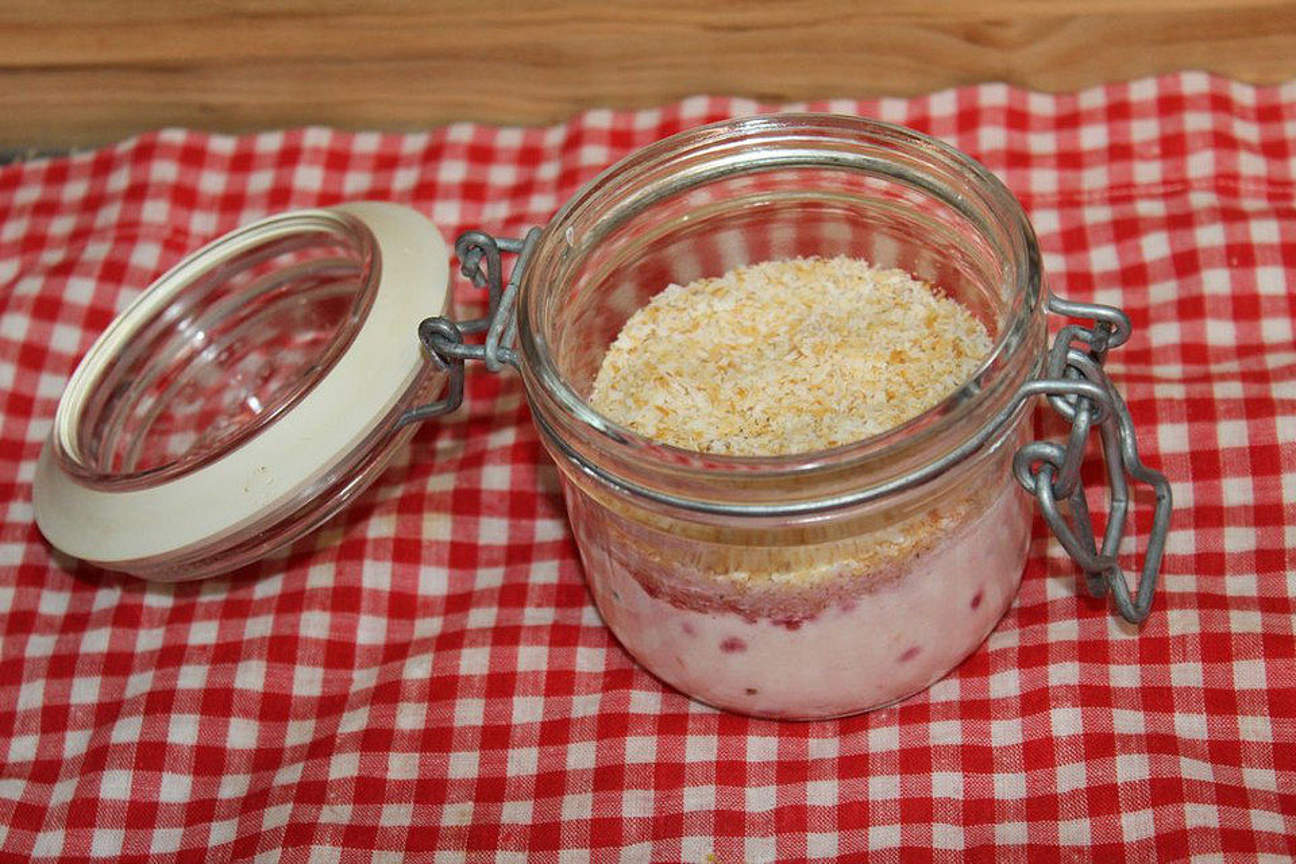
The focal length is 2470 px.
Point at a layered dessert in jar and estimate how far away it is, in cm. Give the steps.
Location: (803, 570)
Opposite edges: (775, 262), (824, 716)
Size in the image = √((824 - 775)² + (716 - 262)²) = 457 px
Actual size ≈ 7.2 cm
Depth = focal length · actual size / size in the image = 2470 · 7.2 / 457 = 38.9 cm
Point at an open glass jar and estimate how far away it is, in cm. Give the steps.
Location: (635, 504)
Opposite edges: (76, 382), (1129, 439)
Size in the image = √((1129 - 76)² + (439 - 382)²) = 1055 px
Actual size ≈ 17.2 cm
Depth = focal length · actual size / size in the image = 2470 · 17.2 / 1055 = 40.3 cm
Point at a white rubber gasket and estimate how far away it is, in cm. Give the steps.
Location: (284, 436)
Opposite edges: (81, 558), (446, 282)
Size in the image = √((446 - 81)² + (558 - 282)²) = 458 px
Actual size ≈ 7.6 cm
Depth = focal length · actual size / size in the image = 2470 · 7.6 / 458 = 41.0 cm
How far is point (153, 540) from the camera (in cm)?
41.0
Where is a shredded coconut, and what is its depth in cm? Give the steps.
Location: (787, 357)
Opposite edges: (596, 381), (987, 335)
Size in the image = √((987 - 596)² + (381 - 335)²) = 394 px
Actual size ≈ 6.3 cm
Depth = focal length · actual size / size in the image = 2470 · 6.3 / 394 = 39.5 cm
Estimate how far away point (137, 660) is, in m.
0.446
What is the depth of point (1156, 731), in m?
0.403
